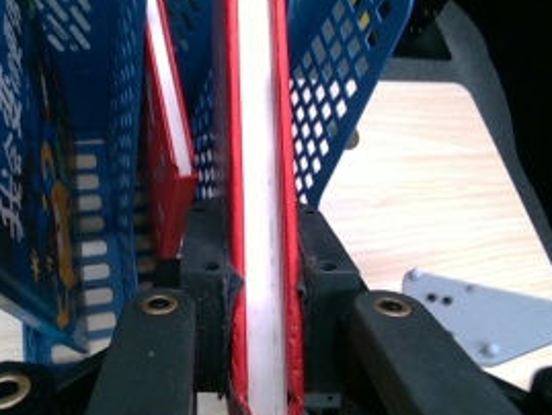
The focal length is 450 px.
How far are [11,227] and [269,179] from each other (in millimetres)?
141

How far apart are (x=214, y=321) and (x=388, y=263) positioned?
0.48m

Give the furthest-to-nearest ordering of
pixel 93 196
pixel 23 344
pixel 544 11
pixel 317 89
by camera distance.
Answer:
pixel 544 11 > pixel 93 196 > pixel 317 89 > pixel 23 344

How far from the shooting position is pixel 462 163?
649 mm

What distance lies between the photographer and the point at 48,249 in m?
0.25

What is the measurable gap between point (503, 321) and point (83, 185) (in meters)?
0.38

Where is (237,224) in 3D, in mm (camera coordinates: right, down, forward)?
(-8, 4, 89)

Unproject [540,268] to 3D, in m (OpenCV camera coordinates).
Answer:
(0.334, 0.078, 0.617)

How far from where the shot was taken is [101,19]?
0.32m

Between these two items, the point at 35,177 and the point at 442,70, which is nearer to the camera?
the point at 35,177

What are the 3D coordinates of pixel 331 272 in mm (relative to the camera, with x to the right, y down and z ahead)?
(10, 12, 84)

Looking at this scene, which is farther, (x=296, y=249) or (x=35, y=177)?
(x=35, y=177)

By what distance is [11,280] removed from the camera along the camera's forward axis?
17.0cm

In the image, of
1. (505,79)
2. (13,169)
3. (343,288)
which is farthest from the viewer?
(505,79)

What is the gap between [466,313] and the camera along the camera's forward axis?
0.743 ft

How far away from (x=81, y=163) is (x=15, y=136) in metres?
0.25

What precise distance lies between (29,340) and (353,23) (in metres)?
0.34

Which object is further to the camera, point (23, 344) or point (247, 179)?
point (23, 344)

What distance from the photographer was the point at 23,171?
0.21 m

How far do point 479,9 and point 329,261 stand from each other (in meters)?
1.89

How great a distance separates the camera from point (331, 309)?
3.31 inches

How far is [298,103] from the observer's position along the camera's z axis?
41.9cm

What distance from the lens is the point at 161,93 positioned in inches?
8.53
